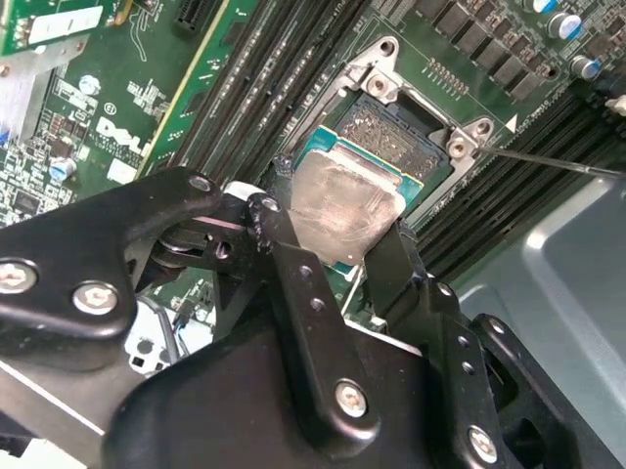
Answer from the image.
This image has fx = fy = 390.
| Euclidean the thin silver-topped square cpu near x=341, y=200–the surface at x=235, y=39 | 7.1 centimetres |
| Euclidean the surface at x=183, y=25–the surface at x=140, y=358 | 22.4 centimetres |
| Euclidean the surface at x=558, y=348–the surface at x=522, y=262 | 4.9 centimetres |
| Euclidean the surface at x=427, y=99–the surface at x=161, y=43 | 11.1 centimetres |
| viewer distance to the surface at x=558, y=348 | 16.1 centimetres |
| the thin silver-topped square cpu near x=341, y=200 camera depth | 14.9 centimetres |
